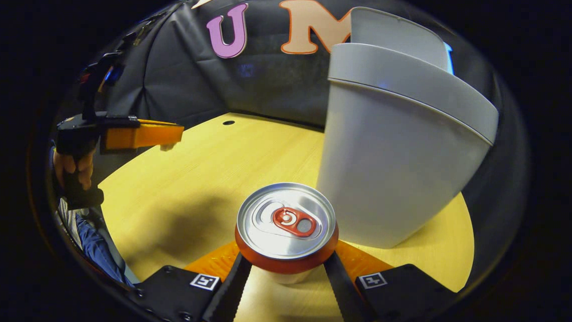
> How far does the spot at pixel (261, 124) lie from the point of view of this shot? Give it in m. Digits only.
0.625
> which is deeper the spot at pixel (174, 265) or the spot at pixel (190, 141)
spot at pixel (190, 141)
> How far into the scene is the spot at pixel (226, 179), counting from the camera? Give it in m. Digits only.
0.349
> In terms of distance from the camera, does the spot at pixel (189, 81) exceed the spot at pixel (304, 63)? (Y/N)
Y
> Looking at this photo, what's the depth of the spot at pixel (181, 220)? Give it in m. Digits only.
0.242
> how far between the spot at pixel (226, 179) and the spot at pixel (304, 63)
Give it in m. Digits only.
0.454
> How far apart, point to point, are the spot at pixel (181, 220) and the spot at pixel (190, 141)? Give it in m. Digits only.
0.367
